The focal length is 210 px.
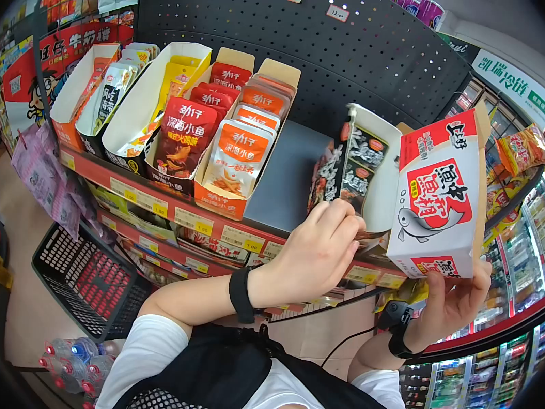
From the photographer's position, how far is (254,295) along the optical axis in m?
0.211

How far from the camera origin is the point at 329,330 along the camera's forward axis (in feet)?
4.277

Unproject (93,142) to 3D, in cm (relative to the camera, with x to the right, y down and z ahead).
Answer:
(-27.2, -8.8, 22.0)

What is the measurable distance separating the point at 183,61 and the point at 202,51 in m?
0.049

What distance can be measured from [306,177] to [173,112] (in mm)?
236

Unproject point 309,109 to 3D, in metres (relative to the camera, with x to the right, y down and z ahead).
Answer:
(0.082, -0.205, 0.421)

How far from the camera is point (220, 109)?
27.0 centimetres

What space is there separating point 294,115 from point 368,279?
373 mm

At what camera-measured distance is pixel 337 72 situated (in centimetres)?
33.7

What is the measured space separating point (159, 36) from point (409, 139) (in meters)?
0.539

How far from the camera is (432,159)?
180mm

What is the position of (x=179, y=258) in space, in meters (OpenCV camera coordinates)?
(-0.232, 0.137, 0.477)

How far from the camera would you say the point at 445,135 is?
176mm

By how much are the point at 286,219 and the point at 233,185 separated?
3.57 inches

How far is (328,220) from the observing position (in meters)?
0.204

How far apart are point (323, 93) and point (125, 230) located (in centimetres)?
59.3

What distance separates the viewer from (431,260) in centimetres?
13.8

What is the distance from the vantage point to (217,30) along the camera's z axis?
300mm
